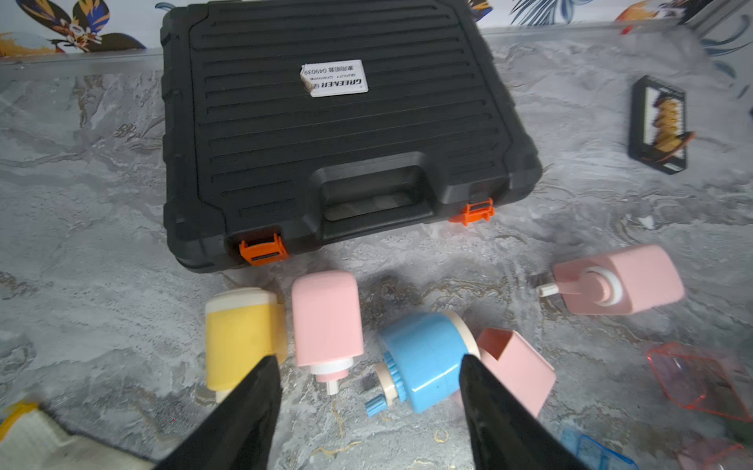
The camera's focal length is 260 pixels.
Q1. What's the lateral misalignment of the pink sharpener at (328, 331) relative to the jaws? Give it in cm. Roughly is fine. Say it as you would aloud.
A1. three centimetres left

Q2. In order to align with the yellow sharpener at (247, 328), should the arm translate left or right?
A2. left

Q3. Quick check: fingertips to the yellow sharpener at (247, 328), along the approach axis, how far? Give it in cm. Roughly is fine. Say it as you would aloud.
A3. eight centimetres

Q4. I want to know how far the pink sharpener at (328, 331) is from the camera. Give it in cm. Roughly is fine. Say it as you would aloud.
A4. twenty centimetres

